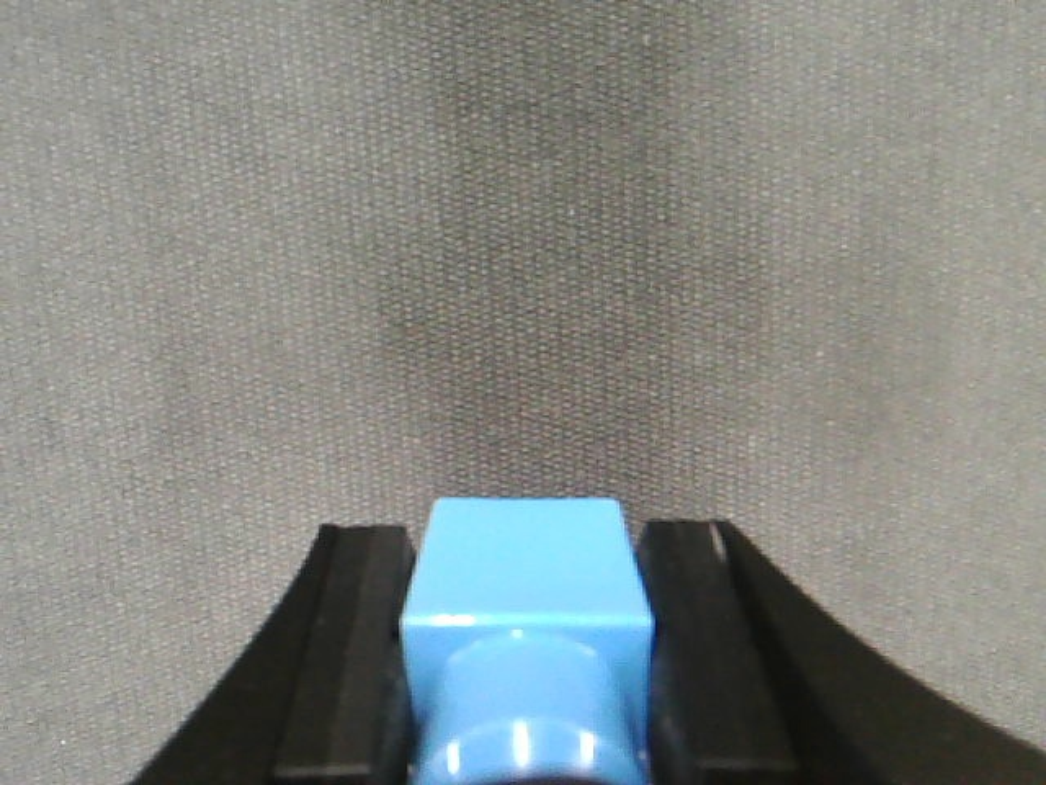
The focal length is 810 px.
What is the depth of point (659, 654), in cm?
8.6
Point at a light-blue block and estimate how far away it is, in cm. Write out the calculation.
Pixel: (528, 622)
Endpoints: (404, 641), (651, 641)
Apparent size = 651 - 404 = 247 px
Physical size ≈ 2.6 cm
Depth = focal length * physical size / apparent size = 810 * 2.6 / 247 = 8.5 cm
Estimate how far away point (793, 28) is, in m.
0.174
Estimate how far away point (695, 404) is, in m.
0.186
